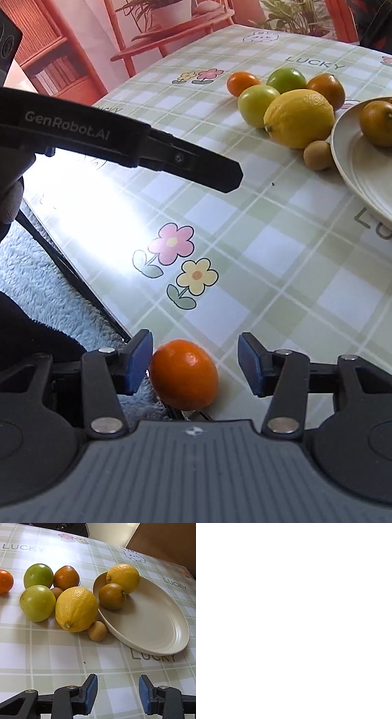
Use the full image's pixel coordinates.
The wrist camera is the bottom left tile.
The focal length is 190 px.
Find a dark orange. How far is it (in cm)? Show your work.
Position in the image: (112, 596)
Endpoints: (112, 583), (112, 610)
Span in the image = 610 - 583 = 27 px
True span ≈ 4.2 cm
Depth = focal length * true span / span in the image = 190 * 4.2 / 27 = 29.6 cm
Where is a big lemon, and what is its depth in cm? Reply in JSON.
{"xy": [76, 608], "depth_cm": 21.5}
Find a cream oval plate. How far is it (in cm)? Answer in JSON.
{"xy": [159, 625], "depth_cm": 34.4}
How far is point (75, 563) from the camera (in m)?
0.36
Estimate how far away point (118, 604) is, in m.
0.29
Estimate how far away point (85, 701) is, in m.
0.10
